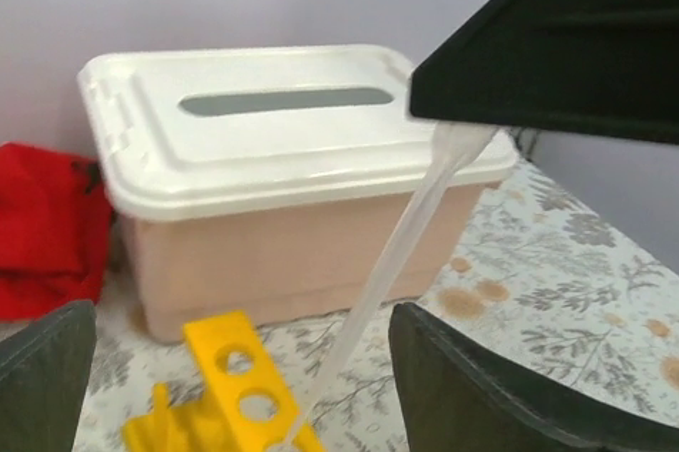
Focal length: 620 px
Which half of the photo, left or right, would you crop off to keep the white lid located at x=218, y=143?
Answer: Right.
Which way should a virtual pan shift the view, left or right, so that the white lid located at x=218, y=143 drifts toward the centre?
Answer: Left.
